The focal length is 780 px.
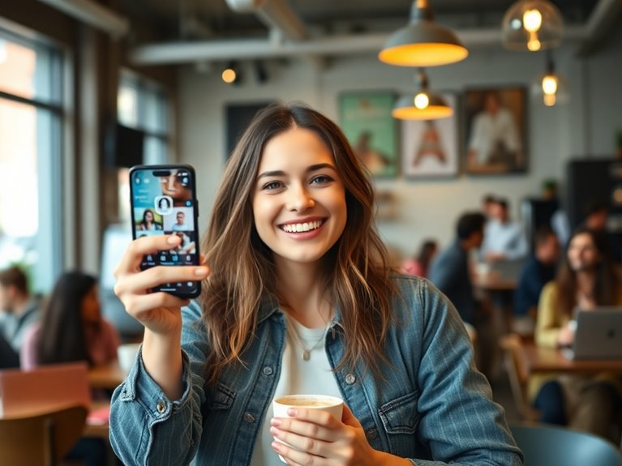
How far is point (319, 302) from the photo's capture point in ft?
5.31

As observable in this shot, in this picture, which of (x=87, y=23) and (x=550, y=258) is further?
(x=87, y=23)

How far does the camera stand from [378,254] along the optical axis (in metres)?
1.67

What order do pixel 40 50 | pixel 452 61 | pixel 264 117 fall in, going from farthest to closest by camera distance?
1. pixel 40 50
2. pixel 452 61
3. pixel 264 117

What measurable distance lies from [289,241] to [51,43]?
6509 millimetres

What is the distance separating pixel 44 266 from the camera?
7322mm

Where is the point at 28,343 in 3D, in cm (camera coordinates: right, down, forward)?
(-143, 56, 391)

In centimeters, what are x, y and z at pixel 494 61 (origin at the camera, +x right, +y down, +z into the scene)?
(244, -228, 1035)

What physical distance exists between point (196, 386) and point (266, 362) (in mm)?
153

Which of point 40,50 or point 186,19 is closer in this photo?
point 40,50

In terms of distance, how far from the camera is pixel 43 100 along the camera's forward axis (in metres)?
7.31

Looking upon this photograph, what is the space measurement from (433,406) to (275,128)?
0.62 meters

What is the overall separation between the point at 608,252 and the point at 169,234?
11.4 feet

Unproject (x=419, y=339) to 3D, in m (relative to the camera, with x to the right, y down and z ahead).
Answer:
(0.21, 0.20, 1.50)

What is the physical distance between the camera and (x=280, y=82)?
10778 mm

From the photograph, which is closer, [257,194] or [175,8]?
[257,194]

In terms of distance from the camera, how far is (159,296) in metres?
1.20

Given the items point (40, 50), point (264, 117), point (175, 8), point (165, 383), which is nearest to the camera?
point (165, 383)

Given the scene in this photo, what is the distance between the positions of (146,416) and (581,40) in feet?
29.3

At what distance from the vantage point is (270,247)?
1.56 meters

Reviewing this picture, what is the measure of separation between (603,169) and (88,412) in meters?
8.08

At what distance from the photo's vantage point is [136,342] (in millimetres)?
5146

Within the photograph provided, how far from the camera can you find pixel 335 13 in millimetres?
10019
